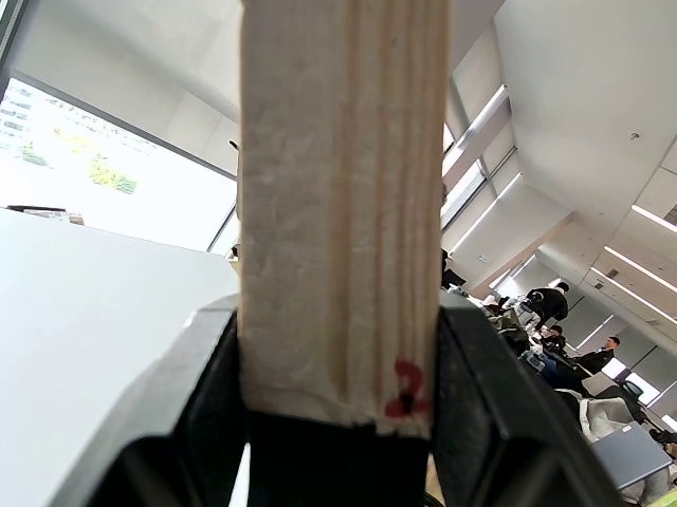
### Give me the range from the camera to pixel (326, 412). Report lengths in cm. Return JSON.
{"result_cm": 7}

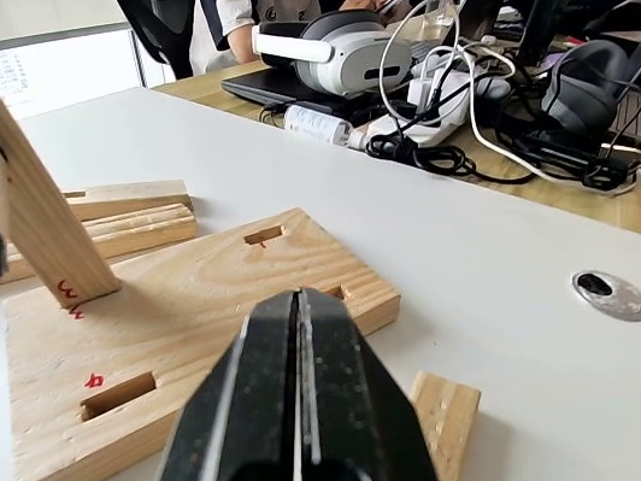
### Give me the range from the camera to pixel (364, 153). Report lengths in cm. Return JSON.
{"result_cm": 51}

